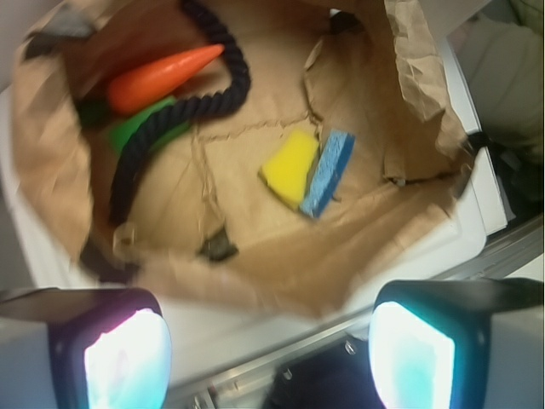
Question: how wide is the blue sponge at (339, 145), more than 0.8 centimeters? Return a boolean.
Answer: True

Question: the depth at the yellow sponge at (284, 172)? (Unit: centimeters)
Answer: 23.2 centimeters.

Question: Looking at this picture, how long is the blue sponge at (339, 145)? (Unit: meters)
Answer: 0.072 meters.

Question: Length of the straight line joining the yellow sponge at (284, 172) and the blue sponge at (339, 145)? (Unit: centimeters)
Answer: 4.8 centimeters.

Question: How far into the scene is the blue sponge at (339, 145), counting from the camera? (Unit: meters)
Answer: 0.219 meters.

